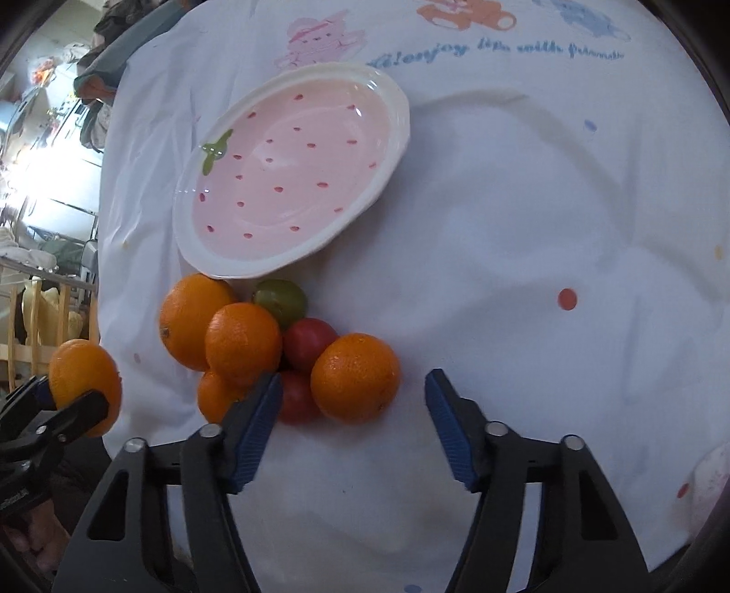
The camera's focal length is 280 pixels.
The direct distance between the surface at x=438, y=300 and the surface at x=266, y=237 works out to five inches.
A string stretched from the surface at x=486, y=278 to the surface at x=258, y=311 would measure four inches.
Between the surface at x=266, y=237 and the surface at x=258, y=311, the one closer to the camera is the surface at x=258, y=311.
